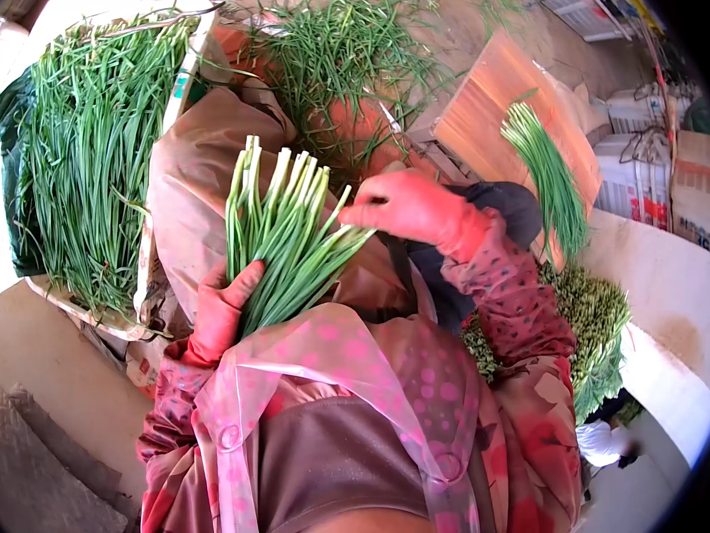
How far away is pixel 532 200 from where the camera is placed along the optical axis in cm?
38.5

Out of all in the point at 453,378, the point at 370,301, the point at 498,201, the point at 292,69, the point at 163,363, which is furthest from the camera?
the point at 292,69

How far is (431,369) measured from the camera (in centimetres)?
21.6

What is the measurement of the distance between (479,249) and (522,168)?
1.446ft

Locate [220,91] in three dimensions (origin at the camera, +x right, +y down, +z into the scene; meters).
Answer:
(-0.247, -0.337, 0.394)

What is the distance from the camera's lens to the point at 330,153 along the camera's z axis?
689 millimetres

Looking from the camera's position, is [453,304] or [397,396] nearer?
[397,396]

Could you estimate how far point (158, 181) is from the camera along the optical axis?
0.274 meters

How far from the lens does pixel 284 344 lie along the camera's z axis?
18.0 centimetres

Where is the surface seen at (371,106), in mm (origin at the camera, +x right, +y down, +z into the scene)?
(58, -452, 676)

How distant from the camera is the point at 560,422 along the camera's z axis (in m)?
0.169

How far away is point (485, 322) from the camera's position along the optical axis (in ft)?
1.049

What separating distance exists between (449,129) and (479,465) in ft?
1.722

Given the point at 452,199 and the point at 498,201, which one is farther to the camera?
the point at 498,201

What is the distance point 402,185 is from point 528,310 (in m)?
0.201

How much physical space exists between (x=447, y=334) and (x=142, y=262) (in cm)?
47.3

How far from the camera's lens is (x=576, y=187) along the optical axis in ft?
1.833

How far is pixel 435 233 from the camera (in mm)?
252

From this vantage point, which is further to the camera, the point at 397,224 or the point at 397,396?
the point at 397,224

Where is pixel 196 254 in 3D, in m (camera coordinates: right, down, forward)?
(-0.217, -0.017, 0.329)

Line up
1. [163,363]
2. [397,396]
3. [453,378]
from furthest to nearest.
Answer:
1. [163,363]
2. [453,378]
3. [397,396]

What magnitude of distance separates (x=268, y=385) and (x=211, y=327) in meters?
0.125

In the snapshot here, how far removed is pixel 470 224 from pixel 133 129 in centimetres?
48.6
